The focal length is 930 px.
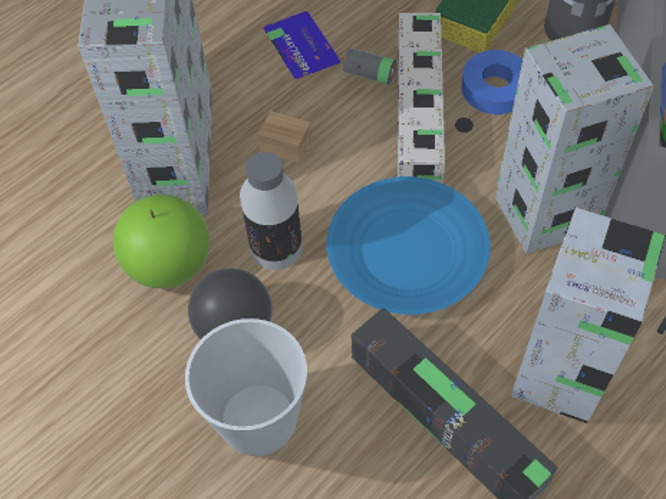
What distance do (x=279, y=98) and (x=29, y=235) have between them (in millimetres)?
283

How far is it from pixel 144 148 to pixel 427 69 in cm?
30.2

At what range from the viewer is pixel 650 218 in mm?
765

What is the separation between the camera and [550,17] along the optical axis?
0.975 m

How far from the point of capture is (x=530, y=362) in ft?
2.349

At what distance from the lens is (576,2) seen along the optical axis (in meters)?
0.930

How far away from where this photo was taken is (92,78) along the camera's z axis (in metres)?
0.725

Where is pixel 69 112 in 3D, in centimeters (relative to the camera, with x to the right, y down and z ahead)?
(-26.9, -14.0, 96.2)

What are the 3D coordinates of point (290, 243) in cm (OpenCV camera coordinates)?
(-3.7, -0.6, 82.6)

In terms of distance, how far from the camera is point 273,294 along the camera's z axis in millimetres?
840

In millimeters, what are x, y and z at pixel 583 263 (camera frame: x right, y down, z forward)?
(173, 9, 637)

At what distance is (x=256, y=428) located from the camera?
26.51 inches

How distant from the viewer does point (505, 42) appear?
99.8 centimetres

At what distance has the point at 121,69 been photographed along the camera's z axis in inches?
28.27
